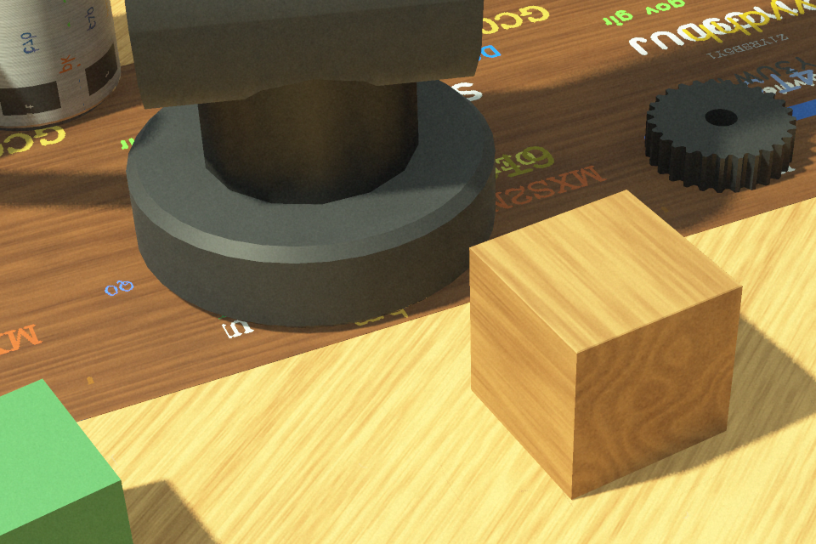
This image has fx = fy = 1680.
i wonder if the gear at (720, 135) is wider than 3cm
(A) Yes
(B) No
(A)
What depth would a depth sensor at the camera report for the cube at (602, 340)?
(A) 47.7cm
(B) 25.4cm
(A)
